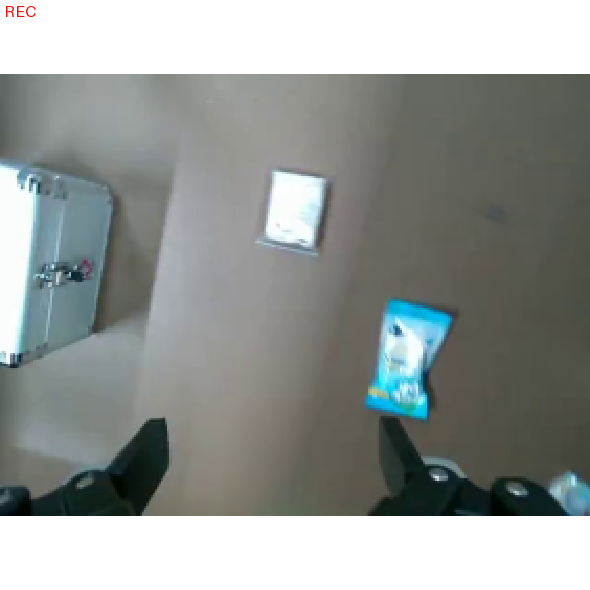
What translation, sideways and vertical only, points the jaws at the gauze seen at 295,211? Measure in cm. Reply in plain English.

Shift 0.6 centimetres to the right and 13.5 centimetres up.

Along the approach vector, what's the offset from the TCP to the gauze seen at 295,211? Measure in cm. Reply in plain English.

37.9 centimetres ahead.

